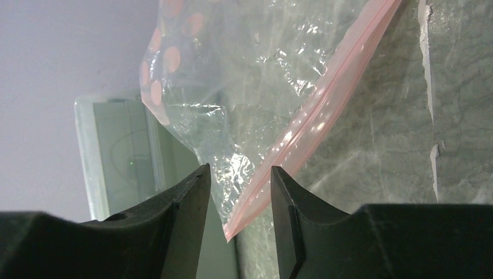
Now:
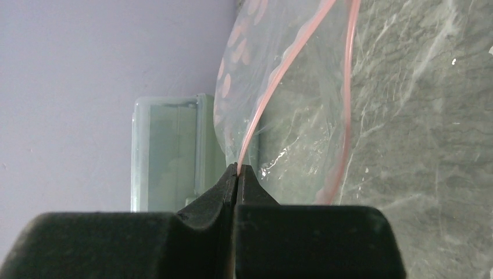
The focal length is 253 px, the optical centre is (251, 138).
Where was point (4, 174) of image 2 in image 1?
out of view
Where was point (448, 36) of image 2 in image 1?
out of view
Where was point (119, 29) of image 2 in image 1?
[63, 30]
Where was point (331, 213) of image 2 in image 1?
on the gripper
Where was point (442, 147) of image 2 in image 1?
[372, 89]
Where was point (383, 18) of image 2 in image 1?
out of view
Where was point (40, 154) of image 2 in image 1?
[0, 173]
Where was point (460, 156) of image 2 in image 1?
[390, 96]
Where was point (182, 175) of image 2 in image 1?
[140, 173]
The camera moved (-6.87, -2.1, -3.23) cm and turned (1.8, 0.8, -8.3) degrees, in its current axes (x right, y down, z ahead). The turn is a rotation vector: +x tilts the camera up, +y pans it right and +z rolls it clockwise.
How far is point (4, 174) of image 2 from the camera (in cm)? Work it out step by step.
In image 1: out of view, so can't triangulate
Estimated depth ≈ 48.3 cm
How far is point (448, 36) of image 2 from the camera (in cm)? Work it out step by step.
In image 1: out of view, so can't triangulate
Estimated depth ≈ 18.6 cm
